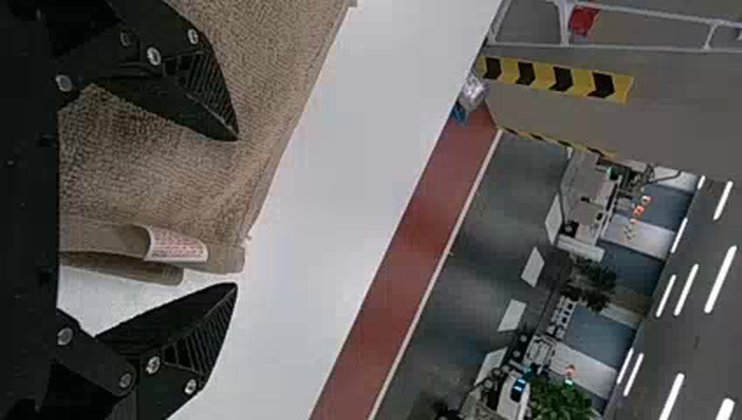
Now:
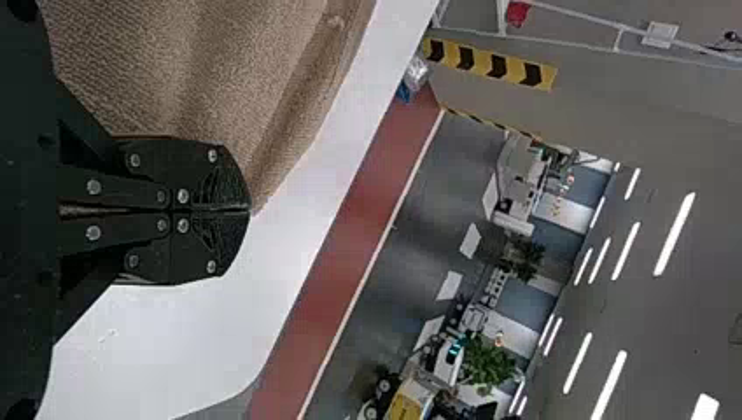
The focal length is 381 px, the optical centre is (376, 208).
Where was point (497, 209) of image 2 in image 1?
[562, 232]
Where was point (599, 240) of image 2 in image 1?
[684, 267]
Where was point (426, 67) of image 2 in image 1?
[482, 85]
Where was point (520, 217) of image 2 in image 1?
[588, 241]
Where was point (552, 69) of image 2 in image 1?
[627, 77]
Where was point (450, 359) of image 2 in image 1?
[515, 396]
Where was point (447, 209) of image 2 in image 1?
[507, 233]
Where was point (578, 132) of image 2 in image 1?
[659, 146]
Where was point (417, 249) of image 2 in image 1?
[476, 276]
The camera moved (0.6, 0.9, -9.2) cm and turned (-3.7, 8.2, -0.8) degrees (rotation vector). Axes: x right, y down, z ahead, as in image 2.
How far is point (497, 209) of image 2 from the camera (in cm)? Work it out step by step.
Match in image 1: (562, 232)
Lens distortion: small
Corrected for the turn = (562, 232) rotated by (3.7, -8.2, 0.8) degrees = (498, 209)
Disparity in x = 498 − 497 = 1 px, too small to triangulate
Depth by eye ≈ 903.4 cm
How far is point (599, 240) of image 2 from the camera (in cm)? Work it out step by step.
Match in image 1: (684, 267)
Lens distortion: small
Corrected for the turn = (684, 267) rotated by (3.7, -8.2, 0.8) degrees = (600, 241)
Disparity in x = 600 − 599 = 1 px, too small to triangulate
Depth by eye ≈ 1070.8 cm
